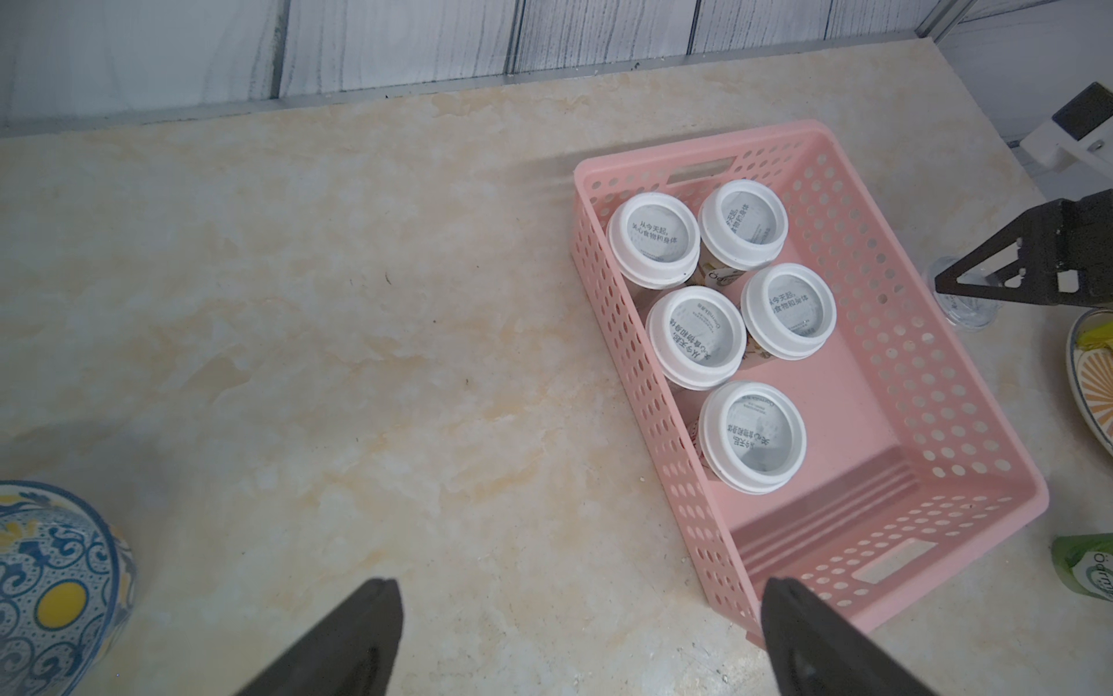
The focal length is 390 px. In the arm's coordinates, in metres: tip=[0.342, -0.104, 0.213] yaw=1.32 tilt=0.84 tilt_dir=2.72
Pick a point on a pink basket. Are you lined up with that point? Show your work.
Pink basket: at (844, 542)
Going straight down, the gripper lands at: (517, 540)
Error right in the picture ≈ 0.260 m
Error up in the picture ≈ -0.004 m
Picture right, in the arm's axes = (cos(yaw), sin(yaw)) = (cos(1.32), sin(1.32)) = (0.248, 0.969)
Picture up, in the arm's axes = (-sin(yaw), cos(yaw)) = (-0.969, 0.248)
Move = error right × picture right + error up × picture up = 0.260 × (0.248, 0.969) + (-0.004) × (-0.969, 0.248) = (0.068, 0.251) m
Goal = tip + move = (0.342, -0.104) + (0.068, 0.251) = (0.410, 0.147) m
Distance to move = √(0.068² + 0.251²) = 0.260 m
Lined up (within 0.02 m)? 0.260 ≥ 0.02, so no
